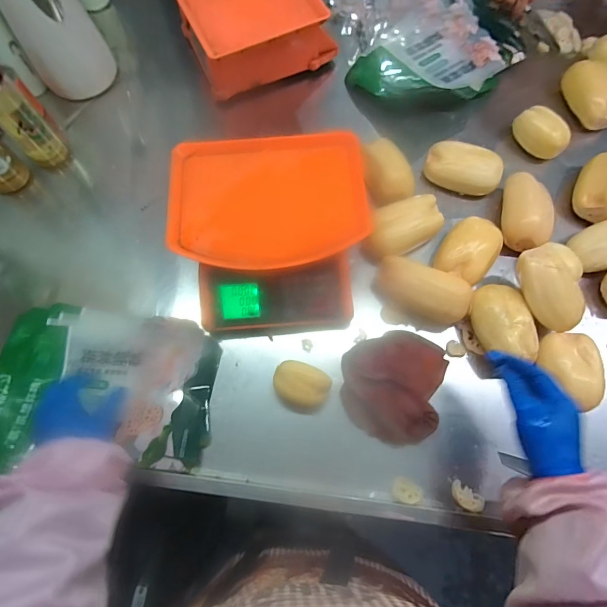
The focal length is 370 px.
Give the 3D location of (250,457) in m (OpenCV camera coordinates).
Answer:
(-0.077, 0.222, 0.537)

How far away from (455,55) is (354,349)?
63.2 centimetres

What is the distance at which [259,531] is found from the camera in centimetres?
107.8

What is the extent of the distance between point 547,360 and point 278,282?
0.41 meters

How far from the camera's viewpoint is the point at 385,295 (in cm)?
58.1

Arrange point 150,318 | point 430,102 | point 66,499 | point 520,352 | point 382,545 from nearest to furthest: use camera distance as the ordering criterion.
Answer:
point 66,499 < point 520,352 < point 150,318 < point 430,102 < point 382,545

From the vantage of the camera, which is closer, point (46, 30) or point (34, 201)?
point (46, 30)

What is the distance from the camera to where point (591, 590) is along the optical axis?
0.31m

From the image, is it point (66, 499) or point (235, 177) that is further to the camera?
point (235, 177)

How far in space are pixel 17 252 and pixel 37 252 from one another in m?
0.05

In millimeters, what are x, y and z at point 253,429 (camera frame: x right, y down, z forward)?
(-75, 186, 550)

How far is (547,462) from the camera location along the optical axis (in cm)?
38.8

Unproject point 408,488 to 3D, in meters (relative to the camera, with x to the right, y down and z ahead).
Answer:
(0.146, 0.259, 0.520)

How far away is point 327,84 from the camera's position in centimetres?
77.1

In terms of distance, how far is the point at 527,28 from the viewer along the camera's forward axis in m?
0.78

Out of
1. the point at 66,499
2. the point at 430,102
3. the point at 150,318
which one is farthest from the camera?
the point at 430,102

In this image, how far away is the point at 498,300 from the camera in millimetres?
554

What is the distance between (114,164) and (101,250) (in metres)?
0.22

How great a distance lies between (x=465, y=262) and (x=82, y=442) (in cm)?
56.2

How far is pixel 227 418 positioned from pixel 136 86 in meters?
0.97

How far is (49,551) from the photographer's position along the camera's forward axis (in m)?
0.34

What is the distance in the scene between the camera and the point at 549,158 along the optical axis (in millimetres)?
667
